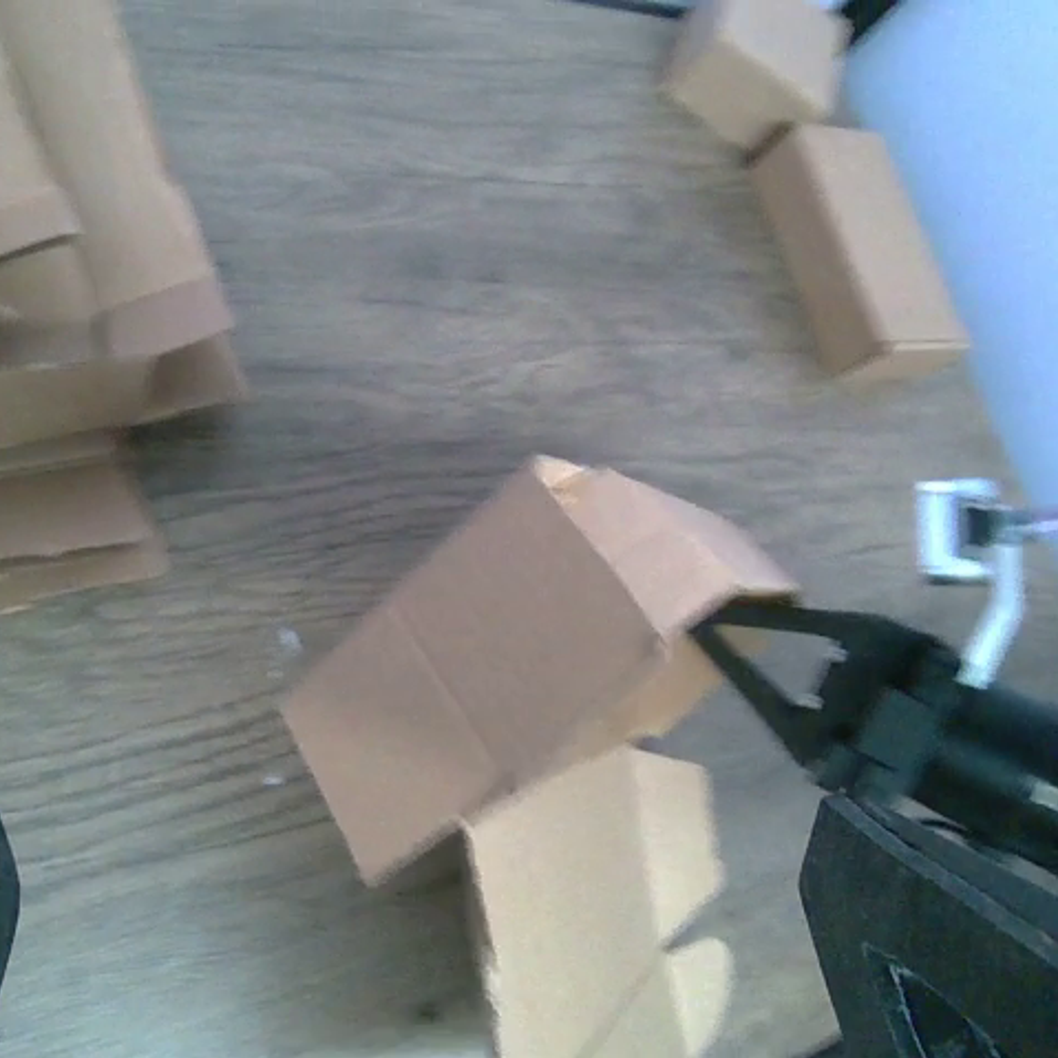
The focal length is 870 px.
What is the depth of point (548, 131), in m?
0.59
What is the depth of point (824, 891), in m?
0.09
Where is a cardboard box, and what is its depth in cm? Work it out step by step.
Location: (833, 199)
Opposite edges: (802, 127), (905, 374)
Size in pixels = sqrt((905 - 802)^2 + (374 - 127)^2) = 268 px
Physical size ≈ 19.2 cm
Distance from the camera = focal length * physical size / size in pixels = 870 * 19.2 / 268 = 62.3 cm
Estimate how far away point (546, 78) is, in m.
0.61
